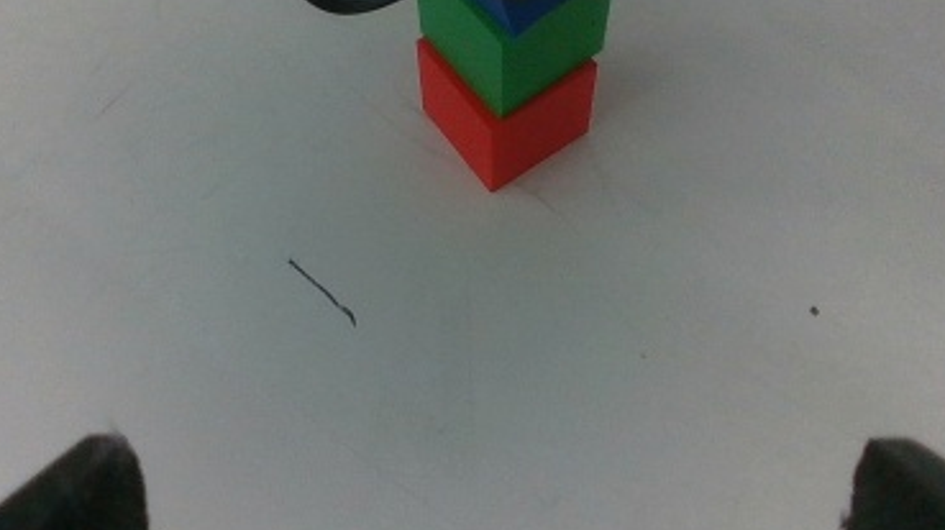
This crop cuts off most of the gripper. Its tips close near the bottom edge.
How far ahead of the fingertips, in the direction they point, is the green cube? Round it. 0.28 m
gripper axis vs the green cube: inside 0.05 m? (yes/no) Yes
